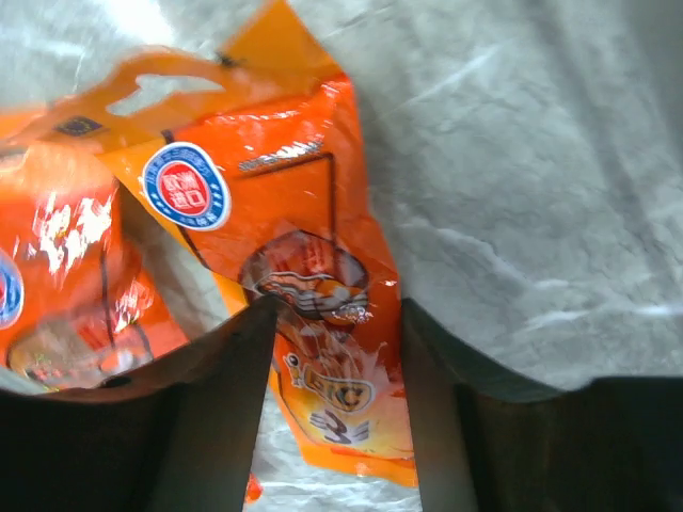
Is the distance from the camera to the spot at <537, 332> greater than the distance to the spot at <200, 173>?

yes

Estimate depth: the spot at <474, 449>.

about 0.055m

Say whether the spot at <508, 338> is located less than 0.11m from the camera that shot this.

no

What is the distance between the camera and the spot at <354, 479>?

about 0.207m

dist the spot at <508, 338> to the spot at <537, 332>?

about 0.011m

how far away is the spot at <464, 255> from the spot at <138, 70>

about 0.113m

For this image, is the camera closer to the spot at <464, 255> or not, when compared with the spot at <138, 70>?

no

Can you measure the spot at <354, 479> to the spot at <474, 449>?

about 0.175m

